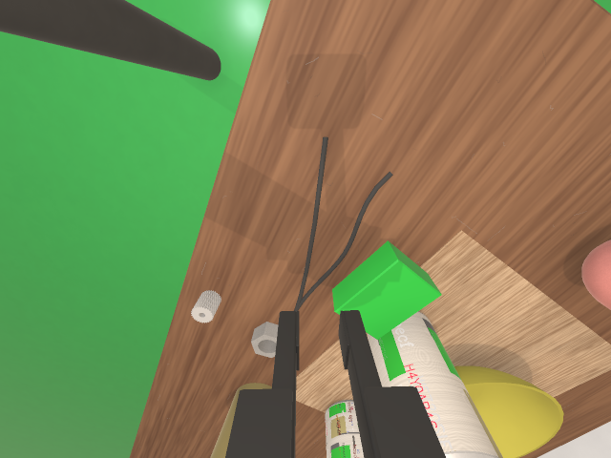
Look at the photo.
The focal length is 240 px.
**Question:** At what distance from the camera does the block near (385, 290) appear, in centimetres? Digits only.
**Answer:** 20.0

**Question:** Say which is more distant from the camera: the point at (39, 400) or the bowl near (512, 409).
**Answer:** point at (39, 400)

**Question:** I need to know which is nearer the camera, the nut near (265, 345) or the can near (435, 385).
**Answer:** can

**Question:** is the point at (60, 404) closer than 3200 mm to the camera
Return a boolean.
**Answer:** True

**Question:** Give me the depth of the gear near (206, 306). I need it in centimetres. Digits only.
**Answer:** 23.0

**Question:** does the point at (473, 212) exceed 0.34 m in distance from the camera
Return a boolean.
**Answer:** False

